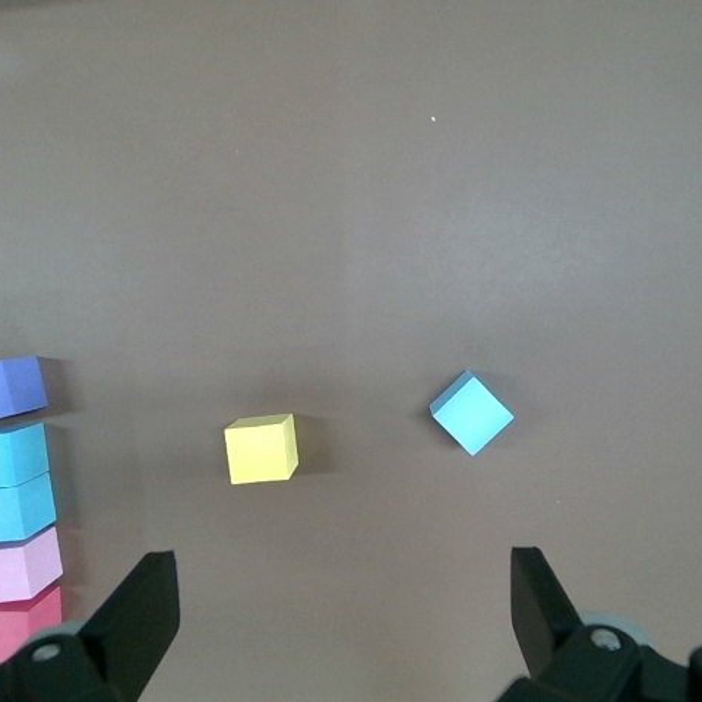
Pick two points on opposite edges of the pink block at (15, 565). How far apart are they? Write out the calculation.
Actual size ~ 6.3 cm
Opposite edges: (9, 543), (24, 598)
Size in the image = sqrt((24 - 9)**2 + (598 - 543)**2) = 57 px
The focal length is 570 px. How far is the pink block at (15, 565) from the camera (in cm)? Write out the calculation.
Distance from the camera = focal length * actual size / size in the image = 570 * 6.3 / 57 = 63.0 cm
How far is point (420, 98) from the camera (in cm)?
61.1
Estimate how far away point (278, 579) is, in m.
0.667
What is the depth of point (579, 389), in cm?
63.2
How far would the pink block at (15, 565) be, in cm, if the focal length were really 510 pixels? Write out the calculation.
Distance from the camera = focal length * actual size / size in the image = 510 * 6.3 / 57 = 56.4 cm
